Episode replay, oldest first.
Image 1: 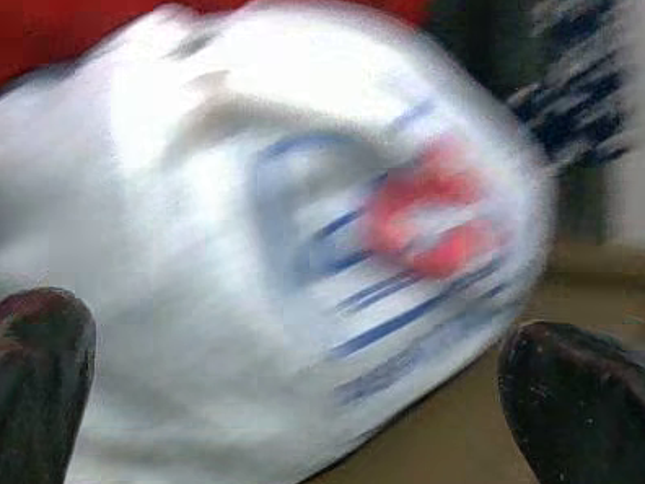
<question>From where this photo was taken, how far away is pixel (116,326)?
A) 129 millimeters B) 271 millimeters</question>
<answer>B</answer>
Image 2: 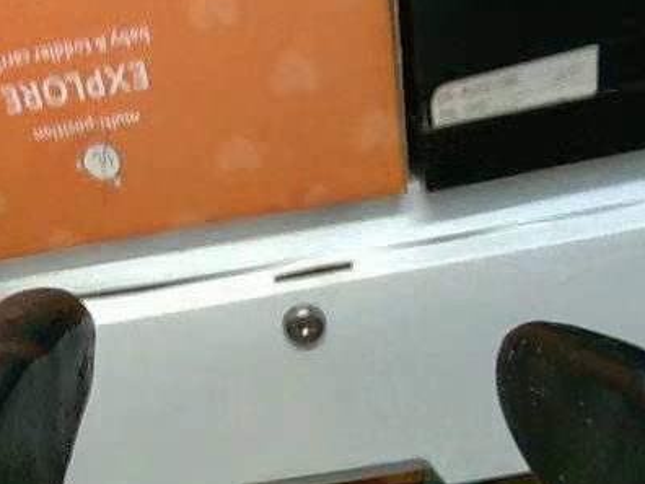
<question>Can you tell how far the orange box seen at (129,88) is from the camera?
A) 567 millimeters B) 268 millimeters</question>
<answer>B</answer>
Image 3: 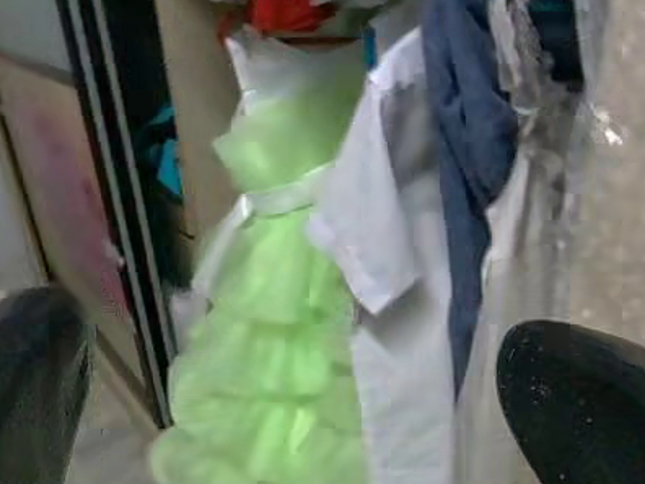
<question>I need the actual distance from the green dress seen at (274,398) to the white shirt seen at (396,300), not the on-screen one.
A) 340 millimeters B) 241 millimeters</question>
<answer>B</answer>
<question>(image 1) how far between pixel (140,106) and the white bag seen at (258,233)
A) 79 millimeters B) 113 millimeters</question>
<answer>A</answer>
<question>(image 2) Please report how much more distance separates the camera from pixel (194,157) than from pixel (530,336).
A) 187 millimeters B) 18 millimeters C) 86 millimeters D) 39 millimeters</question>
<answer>A</answer>
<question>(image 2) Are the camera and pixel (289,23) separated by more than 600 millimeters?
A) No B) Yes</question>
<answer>A</answer>
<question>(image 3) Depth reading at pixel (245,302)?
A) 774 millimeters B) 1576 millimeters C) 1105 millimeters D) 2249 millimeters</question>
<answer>A</answer>
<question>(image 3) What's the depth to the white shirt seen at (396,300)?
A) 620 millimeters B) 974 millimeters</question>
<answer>A</answer>
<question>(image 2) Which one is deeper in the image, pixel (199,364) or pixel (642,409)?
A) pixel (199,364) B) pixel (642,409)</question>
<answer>A</answer>
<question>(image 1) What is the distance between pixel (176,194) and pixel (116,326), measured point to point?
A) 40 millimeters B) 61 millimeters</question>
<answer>B</answer>
